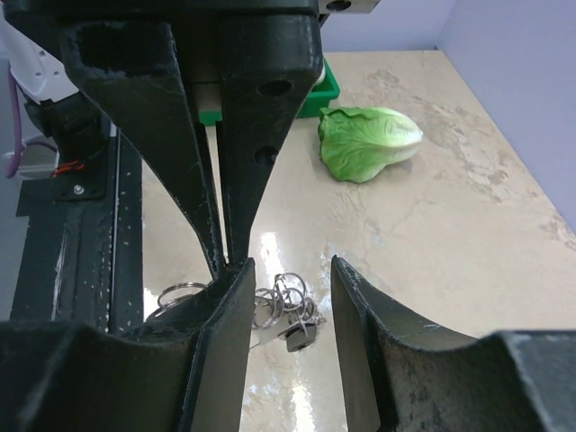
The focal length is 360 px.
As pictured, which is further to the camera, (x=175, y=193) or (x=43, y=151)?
(x=43, y=151)

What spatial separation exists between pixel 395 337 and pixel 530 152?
76.4 centimetres

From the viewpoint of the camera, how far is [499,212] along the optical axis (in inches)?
24.17

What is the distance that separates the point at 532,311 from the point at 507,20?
562 mm

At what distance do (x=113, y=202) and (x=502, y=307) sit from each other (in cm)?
60.1

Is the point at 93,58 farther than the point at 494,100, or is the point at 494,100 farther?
the point at 494,100

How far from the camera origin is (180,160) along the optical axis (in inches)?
4.23

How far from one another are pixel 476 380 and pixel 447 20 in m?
1.01

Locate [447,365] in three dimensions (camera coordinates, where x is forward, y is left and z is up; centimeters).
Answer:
(4.3, -1.9, -1.8)

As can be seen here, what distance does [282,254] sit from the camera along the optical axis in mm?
521

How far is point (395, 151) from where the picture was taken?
22.84 inches

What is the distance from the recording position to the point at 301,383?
0.43 m

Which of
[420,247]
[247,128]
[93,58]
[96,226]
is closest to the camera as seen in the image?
[93,58]

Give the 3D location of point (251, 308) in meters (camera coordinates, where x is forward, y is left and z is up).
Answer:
(0.132, 0.016, -0.032)

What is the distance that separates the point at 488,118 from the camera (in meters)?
0.75

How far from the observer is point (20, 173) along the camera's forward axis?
0.53 m

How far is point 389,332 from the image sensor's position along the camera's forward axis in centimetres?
7.0
